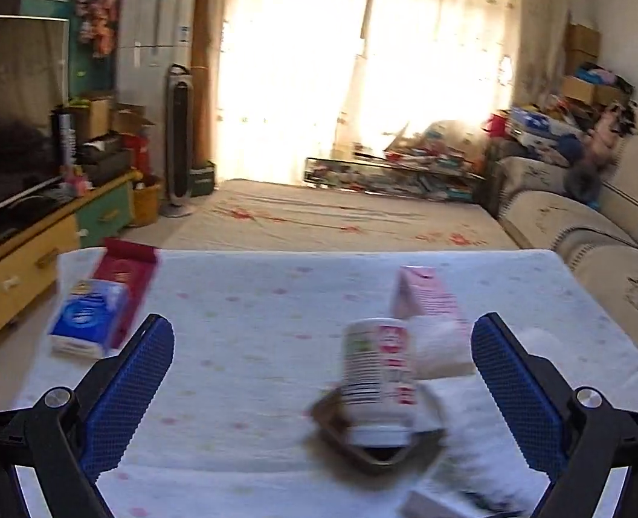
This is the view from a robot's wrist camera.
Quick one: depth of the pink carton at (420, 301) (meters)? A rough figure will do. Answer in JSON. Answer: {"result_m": 0.31}
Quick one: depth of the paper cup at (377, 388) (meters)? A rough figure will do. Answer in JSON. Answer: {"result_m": 0.22}
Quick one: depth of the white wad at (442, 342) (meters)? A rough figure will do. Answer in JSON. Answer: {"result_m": 0.26}
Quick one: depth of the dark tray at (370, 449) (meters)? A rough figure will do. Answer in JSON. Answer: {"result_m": 0.20}
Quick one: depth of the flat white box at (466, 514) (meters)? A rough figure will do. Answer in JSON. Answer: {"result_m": 0.16}
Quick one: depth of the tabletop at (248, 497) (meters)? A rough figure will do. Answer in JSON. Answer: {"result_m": 0.19}
